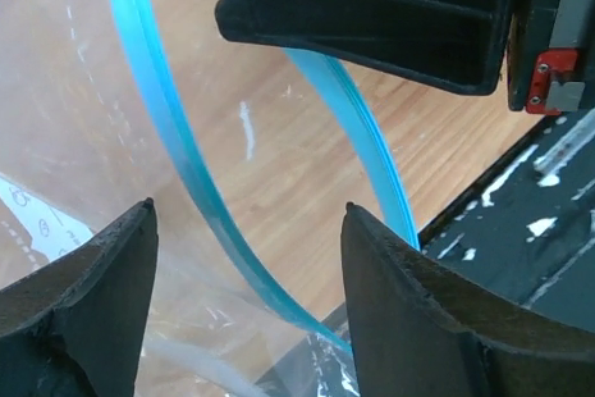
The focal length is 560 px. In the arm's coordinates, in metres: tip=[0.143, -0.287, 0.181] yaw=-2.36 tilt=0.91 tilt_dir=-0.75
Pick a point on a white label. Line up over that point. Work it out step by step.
White label: pixel (62, 234)
Where the gripper would land: (264, 188)
Gap right in the picture ≈ -0.116 m
Gap up in the picture ≈ -0.029 m
Picture right, in the arm's axes = (cos(yaw), sin(yaw)) = (cos(-2.36), sin(-2.36)) = (-0.710, -0.704)
Picture up, in the arm's axes = (-sin(yaw), cos(yaw)) = (0.704, -0.710)
Move = gap right × picture right + gap up × picture up = -0.116 × (-0.710, -0.704) + (-0.029) × (0.704, -0.710) = (0.062, 0.102) m
New position = tip + move = (0.143, -0.287) + (0.062, 0.102) = (0.205, -0.185) m
Length of the move = √(0.062² + 0.102²) = 0.119 m
Lined up already (within 0.02 m)? 0.119 ≥ 0.02, so no
